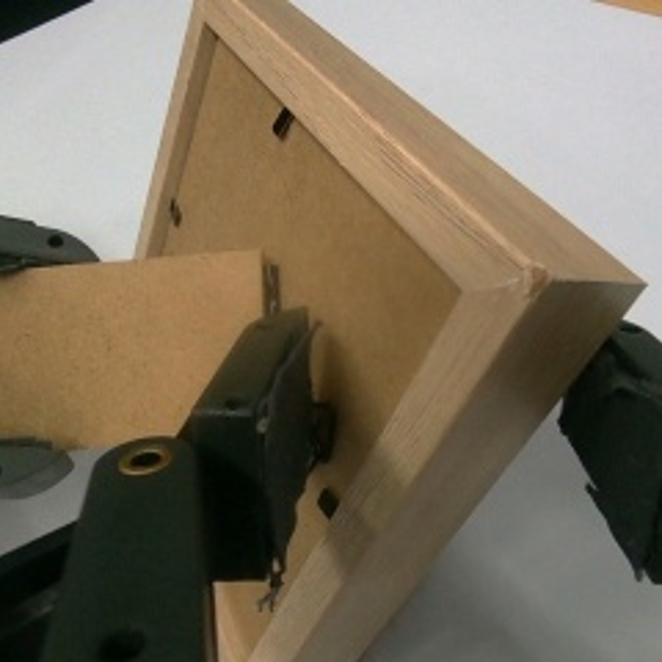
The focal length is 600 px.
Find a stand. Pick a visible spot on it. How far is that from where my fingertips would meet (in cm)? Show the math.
Where the fingertips would meet: at (427, 365), depth: about 11.2 cm
Stand: at (73, 343), depth: about 12.4 cm
Ahead = object depth - fingertip depth = 12.4 - 11.2 = 1.2 cm
Right of the fingertips: about -7.2 cm
Down from the fingertips: about -0.4 cm
Distance = sqrt(ahead^2 + right^2 + down^2) = sqrt(1.2^2 + (-7.2)^2 + (-0.4)^2) = 7.3 cm
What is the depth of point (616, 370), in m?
0.079
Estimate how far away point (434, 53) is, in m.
0.320
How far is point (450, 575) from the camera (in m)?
0.155
